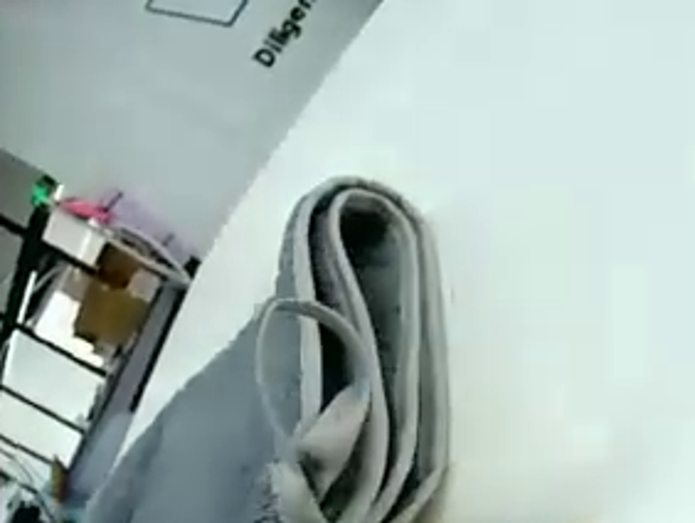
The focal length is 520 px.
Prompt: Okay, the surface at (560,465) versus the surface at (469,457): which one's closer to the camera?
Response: surface at (560,465)

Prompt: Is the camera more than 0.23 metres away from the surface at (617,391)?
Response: No

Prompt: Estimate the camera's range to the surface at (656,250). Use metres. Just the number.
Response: 0.149

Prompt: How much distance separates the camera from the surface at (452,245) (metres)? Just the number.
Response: 0.266

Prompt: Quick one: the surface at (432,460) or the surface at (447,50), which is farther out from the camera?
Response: surface at (447,50)

